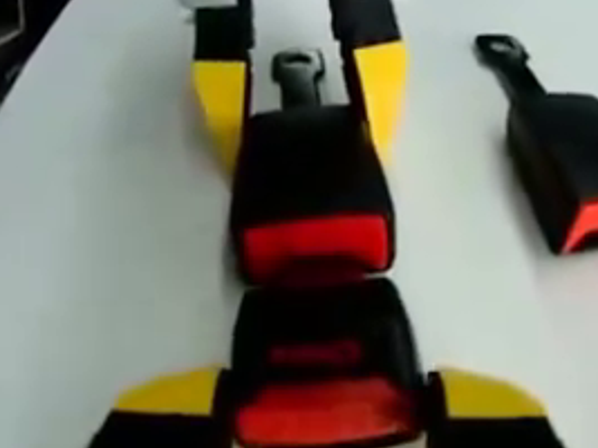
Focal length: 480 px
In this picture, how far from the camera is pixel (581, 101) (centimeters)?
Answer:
Looks like 16.7 centimeters.
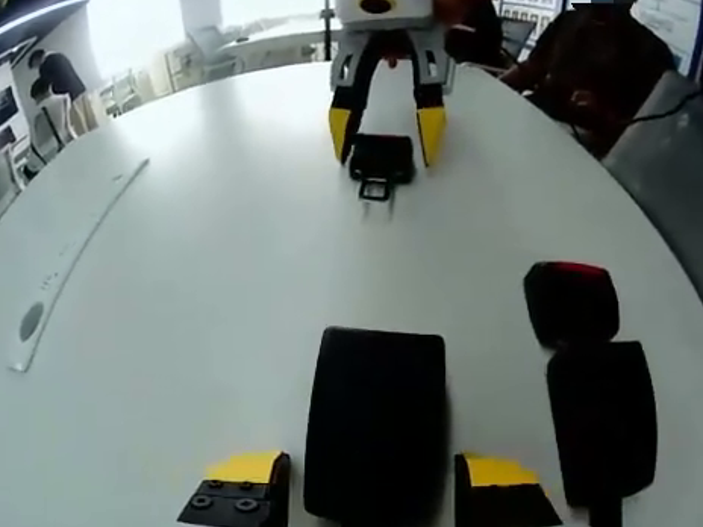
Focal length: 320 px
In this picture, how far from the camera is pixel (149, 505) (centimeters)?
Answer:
Looks like 10.0 centimeters.
